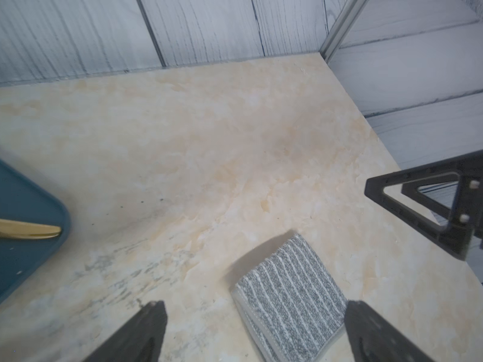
| the square dishcloth at [291, 300] offset from the fingertips along pointing direction | 11.1 cm |
| tool-frame planar fingertip move to the square dishcloth at [291, 300] | 5.9 cm to the right and 15.7 cm down |
